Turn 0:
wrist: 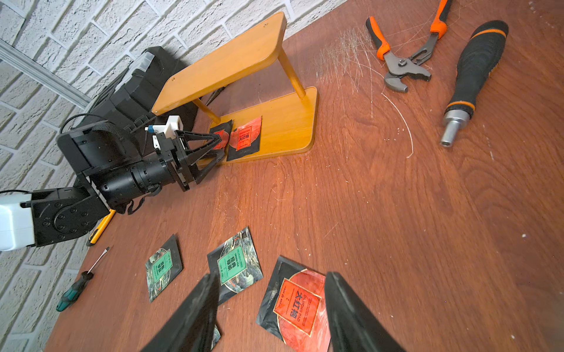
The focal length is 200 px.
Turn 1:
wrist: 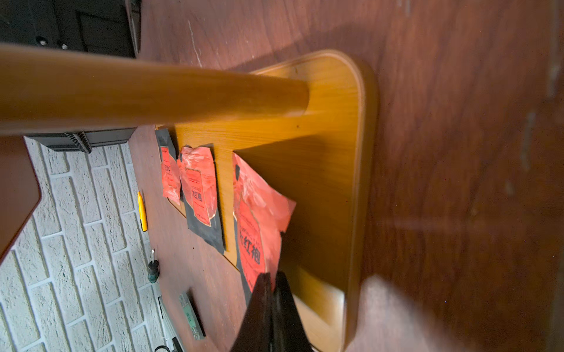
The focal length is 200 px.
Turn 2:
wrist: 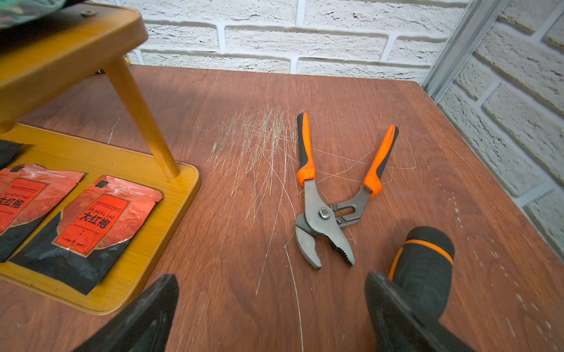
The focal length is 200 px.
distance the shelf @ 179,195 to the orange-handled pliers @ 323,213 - 14 cm
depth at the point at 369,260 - 17 cm
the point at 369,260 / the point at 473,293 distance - 8 cm
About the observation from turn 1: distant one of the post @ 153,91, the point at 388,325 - the point at 388,325
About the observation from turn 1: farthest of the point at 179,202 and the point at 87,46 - the point at 87,46
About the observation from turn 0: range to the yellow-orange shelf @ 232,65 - 29 cm
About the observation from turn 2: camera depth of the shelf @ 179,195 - 20 cm
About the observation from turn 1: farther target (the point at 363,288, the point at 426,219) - the point at 363,288
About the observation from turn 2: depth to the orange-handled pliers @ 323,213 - 18 cm
